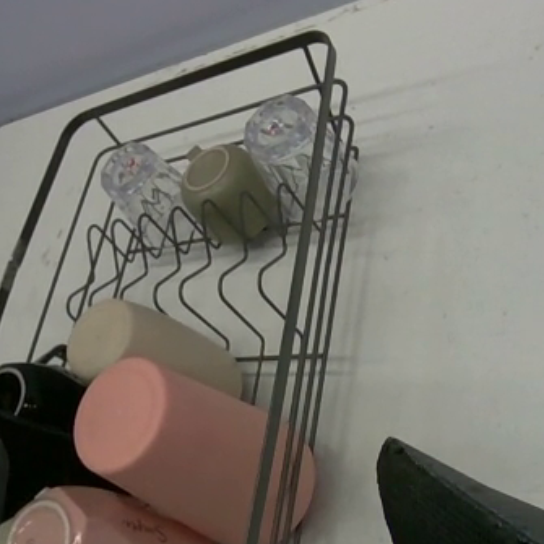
### If the robot turned its wrist camera as little as possible so that the beige cup at [114, 332] ended up dead centre, would it turn left or right?
left

### Which way should the camera pan to push the beige cup at [114, 332] out of the frame as quickly as possible: left or right?
right

### If you cut the photo in half but wanted to keep the pink cup at [176, 442], which half would you throw away, right or left?
right

